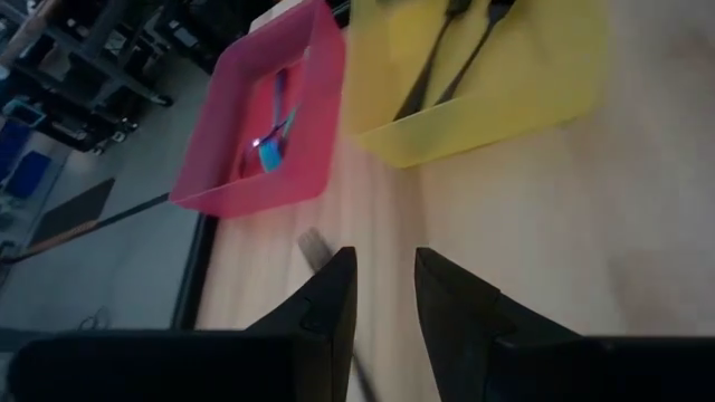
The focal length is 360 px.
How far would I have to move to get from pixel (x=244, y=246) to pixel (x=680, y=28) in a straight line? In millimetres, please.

420

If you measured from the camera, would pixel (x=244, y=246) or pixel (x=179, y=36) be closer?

pixel (x=244, y=246)

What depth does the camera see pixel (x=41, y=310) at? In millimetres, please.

2695

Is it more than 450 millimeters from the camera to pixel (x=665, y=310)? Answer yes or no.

No.

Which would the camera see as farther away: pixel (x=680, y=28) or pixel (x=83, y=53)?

pixel (x=83, y=53)

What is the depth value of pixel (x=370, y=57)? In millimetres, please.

355

